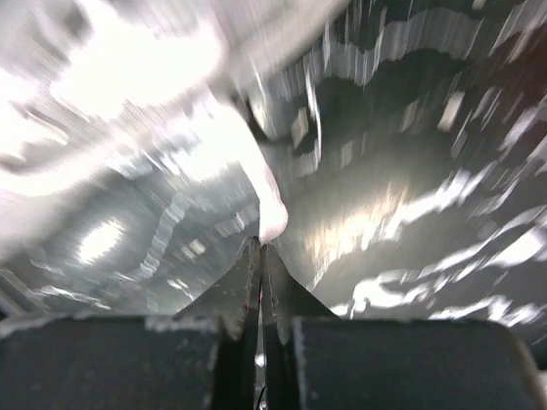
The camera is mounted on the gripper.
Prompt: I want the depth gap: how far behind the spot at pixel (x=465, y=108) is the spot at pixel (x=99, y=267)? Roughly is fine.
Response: 6 centimeters

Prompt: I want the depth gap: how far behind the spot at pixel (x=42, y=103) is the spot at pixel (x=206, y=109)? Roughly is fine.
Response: 6 centimeters

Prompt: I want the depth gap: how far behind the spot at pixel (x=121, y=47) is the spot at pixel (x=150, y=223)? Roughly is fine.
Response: 10 centimeters

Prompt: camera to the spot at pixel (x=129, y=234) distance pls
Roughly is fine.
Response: 21 centimeters

